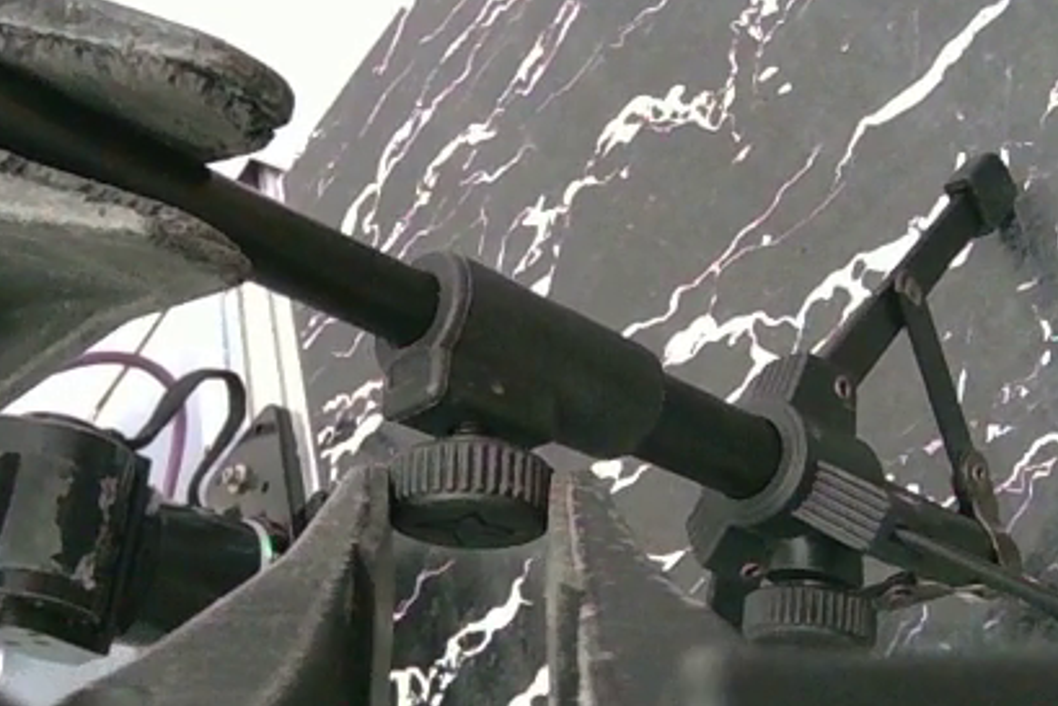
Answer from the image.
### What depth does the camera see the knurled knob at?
around 13.7 cm

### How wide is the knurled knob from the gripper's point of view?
around 1.9 cm

